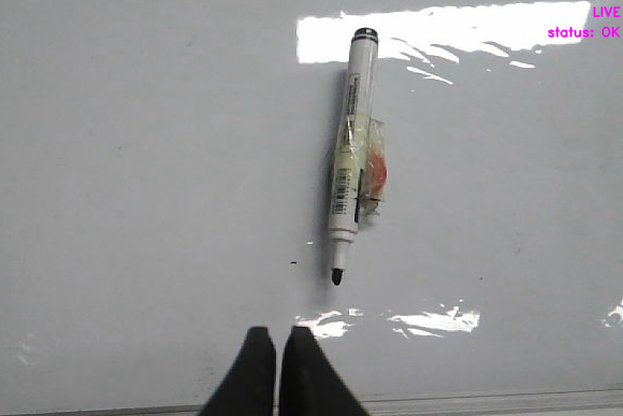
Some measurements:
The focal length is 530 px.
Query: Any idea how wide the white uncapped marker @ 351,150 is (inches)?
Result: around 0.6 inches
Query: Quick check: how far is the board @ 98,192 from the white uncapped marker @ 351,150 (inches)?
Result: around 5.2 inches
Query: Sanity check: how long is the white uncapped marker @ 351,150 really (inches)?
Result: around 5.2 inches
